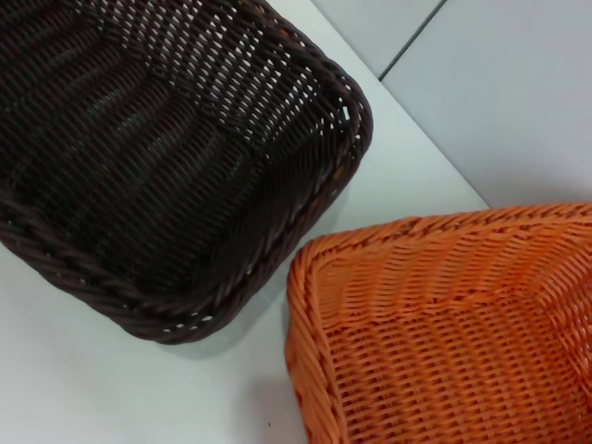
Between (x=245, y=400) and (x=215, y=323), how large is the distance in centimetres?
10.0

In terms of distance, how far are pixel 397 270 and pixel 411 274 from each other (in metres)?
0.014

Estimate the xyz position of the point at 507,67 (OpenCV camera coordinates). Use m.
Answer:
(0.155, -0.117, 0.426)

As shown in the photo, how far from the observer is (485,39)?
0.427 metres

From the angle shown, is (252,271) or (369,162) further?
(369,162)

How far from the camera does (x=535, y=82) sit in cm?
41.7

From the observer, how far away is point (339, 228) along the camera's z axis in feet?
1.375

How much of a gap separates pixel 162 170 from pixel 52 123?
0.235 feet

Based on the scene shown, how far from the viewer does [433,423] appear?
0.354m

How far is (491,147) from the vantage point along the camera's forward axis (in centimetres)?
46.8

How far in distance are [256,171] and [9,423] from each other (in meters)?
0.214

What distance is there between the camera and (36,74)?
0.362m

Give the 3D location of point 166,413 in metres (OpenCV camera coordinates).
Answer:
(-0.075, 0.106, 0.312)

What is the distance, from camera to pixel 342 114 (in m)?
0.350

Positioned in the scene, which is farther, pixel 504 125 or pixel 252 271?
pixel 504 125

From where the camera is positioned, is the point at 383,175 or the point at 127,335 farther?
the point at 383,175

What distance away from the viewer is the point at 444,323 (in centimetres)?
39.2

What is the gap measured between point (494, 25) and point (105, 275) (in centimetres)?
33.0

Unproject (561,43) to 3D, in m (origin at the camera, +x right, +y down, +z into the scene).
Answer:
(0.180, -0.124, 0.392)

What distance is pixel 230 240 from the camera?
0.352 m

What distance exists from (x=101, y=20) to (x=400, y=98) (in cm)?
25.5
